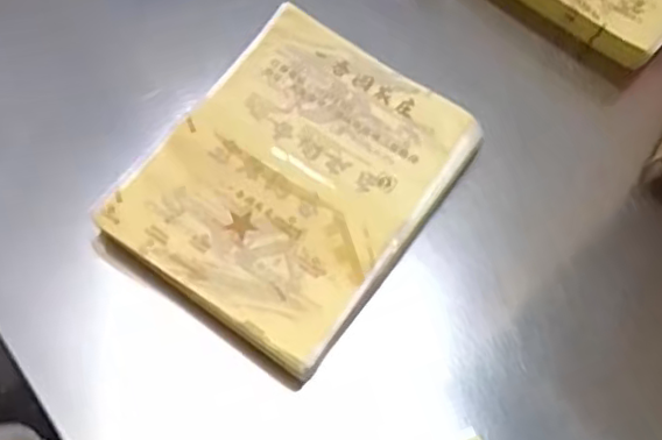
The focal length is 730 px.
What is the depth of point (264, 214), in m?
0.353
